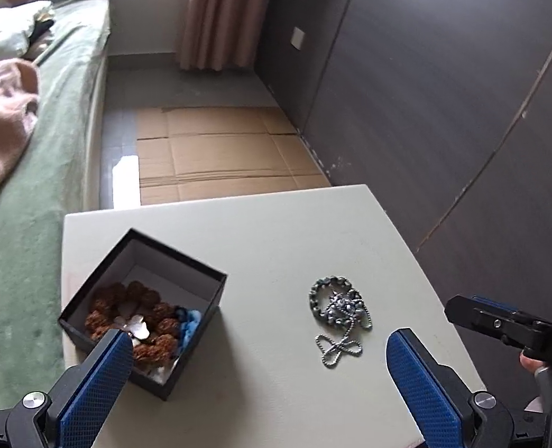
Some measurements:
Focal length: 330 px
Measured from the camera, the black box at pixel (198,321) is 0.266 m away.
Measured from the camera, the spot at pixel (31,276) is 0.275 m away.
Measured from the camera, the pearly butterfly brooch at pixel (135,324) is 0.257 m away.
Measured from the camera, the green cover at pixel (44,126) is 0.433 m away.
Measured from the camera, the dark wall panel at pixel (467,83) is 0.627 m away.
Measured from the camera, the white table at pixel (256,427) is 0.247 m away.
